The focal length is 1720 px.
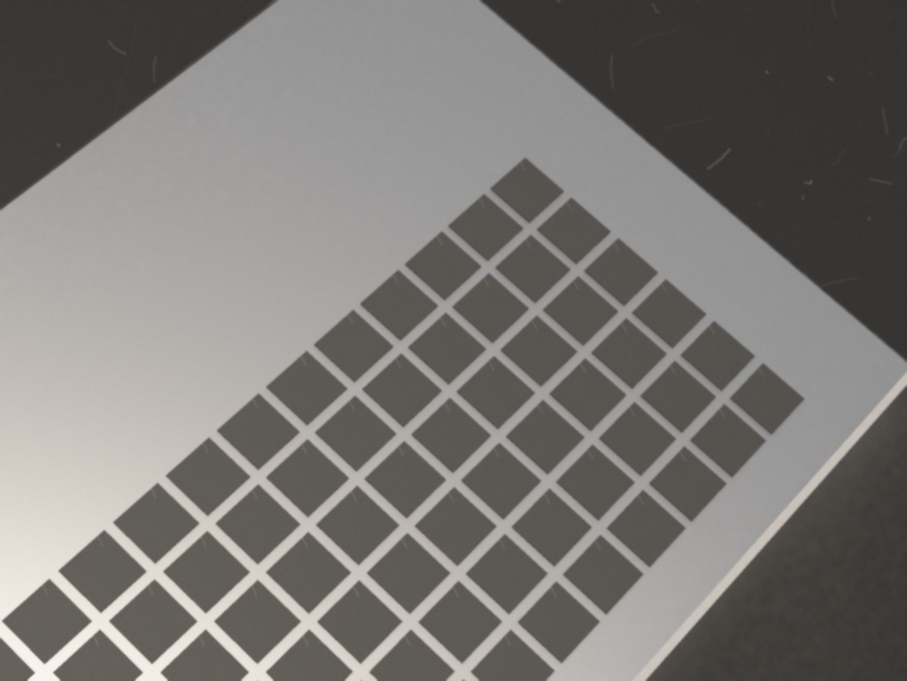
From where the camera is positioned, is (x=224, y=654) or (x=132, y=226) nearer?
(x=224, y=654)

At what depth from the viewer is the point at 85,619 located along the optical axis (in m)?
0.443

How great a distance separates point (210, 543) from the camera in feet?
1.501

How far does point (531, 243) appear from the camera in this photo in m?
0.513

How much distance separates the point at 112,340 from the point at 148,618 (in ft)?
0.265

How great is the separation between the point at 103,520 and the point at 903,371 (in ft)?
0.780

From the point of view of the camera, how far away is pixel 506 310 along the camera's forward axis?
0.502 m

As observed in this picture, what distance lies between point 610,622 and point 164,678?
120mm

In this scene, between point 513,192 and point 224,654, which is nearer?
point 224,654

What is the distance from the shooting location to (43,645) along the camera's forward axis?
0.439m

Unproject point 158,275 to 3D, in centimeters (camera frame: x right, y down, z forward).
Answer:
(-8.4, -1.9, 49.0)

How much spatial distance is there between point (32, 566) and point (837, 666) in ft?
0.680

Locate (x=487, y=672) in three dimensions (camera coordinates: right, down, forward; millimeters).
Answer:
(9, 87, 454)

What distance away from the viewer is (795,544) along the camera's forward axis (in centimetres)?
45.6

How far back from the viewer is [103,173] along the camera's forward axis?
19.76 inches

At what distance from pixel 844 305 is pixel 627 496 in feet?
0.345

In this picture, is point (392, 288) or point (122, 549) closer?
point (122, 549)

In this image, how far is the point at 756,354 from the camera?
1.673ft

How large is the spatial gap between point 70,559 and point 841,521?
201 millimetres

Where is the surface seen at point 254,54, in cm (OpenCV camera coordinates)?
(-6.1, -8.7, 52.8)

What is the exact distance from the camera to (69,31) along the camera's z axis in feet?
1.756
